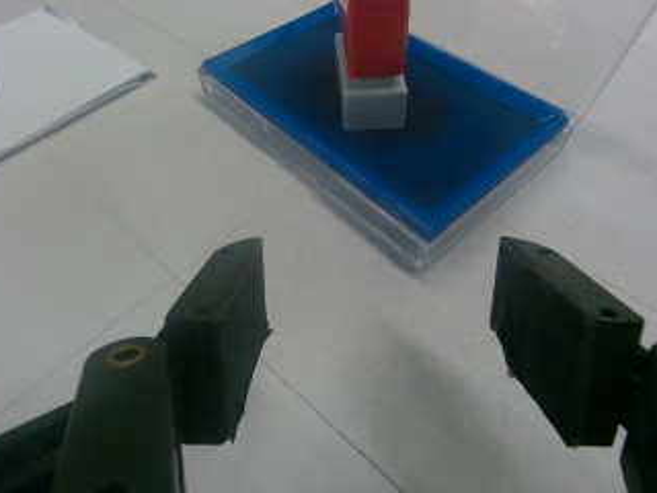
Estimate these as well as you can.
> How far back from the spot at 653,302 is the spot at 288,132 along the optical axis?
It's 3.2 centimetres farther away.
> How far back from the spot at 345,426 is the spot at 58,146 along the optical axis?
It's 7.1 centimetres farther away.
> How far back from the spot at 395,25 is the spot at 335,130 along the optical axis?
It's 2.3 centimetres farther away.
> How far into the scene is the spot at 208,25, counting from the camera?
Its depth is about 24.9 centimetres.
